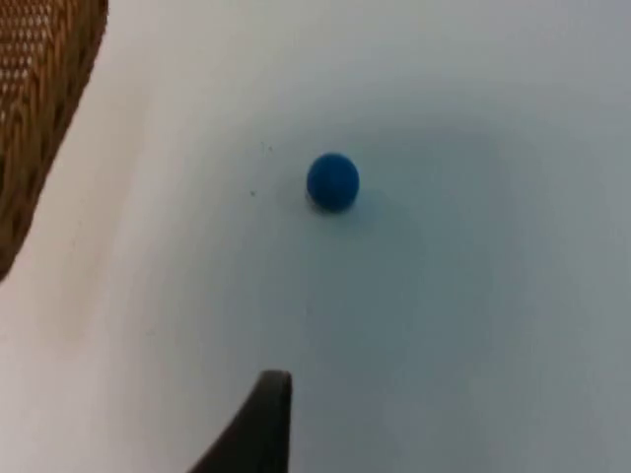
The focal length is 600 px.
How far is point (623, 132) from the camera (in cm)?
47.7
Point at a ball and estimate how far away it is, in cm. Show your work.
Location: (332, 182)
Edges: (332, 153), (332, 214)
Apparent size = 214 - 153 = 61 px
Physical size ≈ 4.8 cm
Depth = focal length * physical size / apparent size = 600 * 4.8 / 61 = 47.2 cm
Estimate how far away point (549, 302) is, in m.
0.409
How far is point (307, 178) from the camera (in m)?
0.460
